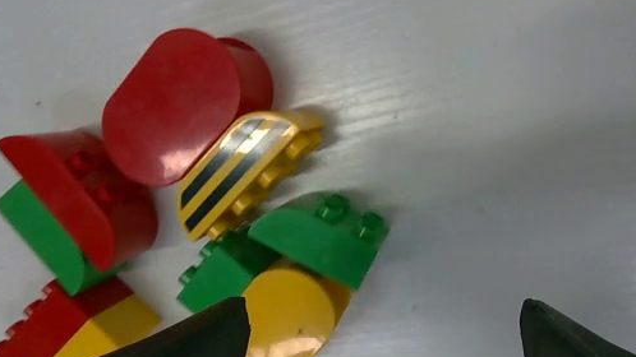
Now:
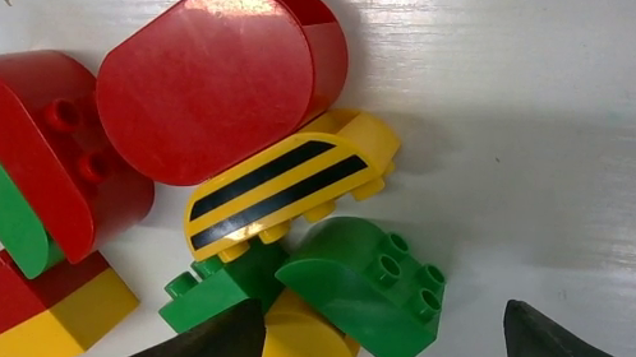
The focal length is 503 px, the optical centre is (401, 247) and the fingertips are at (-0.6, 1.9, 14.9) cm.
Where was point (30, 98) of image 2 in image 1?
[58, 151]
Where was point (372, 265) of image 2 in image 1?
[320, 209]
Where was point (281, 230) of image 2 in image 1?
[248, 196]
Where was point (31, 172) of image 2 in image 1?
[64, 205]
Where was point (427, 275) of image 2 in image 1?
[368, 216]
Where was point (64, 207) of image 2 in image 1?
[91, 226]
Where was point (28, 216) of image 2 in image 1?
[67, 243]
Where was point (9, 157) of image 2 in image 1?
[49, 197]
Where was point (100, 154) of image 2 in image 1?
[111, 182]
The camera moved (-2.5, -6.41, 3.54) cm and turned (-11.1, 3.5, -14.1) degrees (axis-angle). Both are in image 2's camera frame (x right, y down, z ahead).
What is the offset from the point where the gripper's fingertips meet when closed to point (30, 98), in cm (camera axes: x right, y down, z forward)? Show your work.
Same point in image 1: (58, 151)
Lens distortion: small
With the camera's turn undone = (58, 151) rotated by (11.1, -3.5, 14.1) degrees = (33, -59)
Disparity in y = -59 - 98 = -157 px
Pixels from centre = -59 - 247 = -306 px
Depth = (focal length · move down - pixels from centre · move ahead) / disparity = (503 · (-6.41) - (-306) · 3.54) / (-157) = (-3224.23 - (-1083.24)) / (-157) = -2140.99 / (-157) = 13.6 cm
Right of the camera ≈ -10.2 cm
Down from the camera ≈ -4.1 cm
Offset = (right, down, depth) - fingertips = (-10.2, -4.1, 13.6) - (-0.6, 1.9, 14.9) = (-9.6, -6.0, -1.3) cm
Between the fingers? no
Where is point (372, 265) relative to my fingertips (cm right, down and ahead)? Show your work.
Same point in image 1: (320, 209)
Lens distortion: small
With the camera's turn undone = (320, 209) rotated by (11.1, -3.5, 14.1) degrees = (309, 84)
Disparity in y = 84 - 265 = -181 px
Pixels from centre = 84 - 247 = -163 px
Depth = (focal length · move down - pixels from centre · move ahead) / disparity = (503 · (-6.41) - (-163) · 3.54) / (-181) = (-3224.23 - (-577.02)) / (-181) = -2647.21 / (-181) = 14.6 cm
Right of the camera = (x - centre x) · depth / focal length = (372 - 401) · 14.6 / 503 = -0.8 cm
Down from the camera = (y - centre y) · depth / focal length = (265 - 247) · 14.6 / 503 = 0.5 cm
Offset = (right, down, depth) - fingertips = (-0.8, 0.5, 14.6) - (-0.6, 1.9, 14.9) = (-0.2, -1.4, -0.3) cm
Between the fingers? maybe
